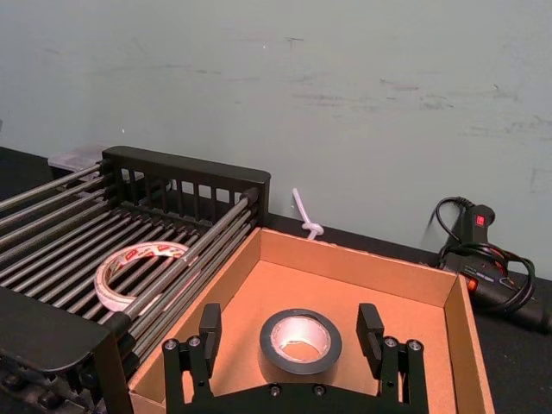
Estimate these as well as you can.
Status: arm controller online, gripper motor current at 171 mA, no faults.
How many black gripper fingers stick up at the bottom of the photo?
There are two gripper fingers.
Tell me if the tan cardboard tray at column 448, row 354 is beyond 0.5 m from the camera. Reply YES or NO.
NO
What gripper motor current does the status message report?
171 mA
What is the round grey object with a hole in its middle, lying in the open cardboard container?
A roll of tape
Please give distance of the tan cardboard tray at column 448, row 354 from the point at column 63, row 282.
Around 0.337 m, point to point.
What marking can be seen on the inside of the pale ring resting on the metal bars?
Red and white printing
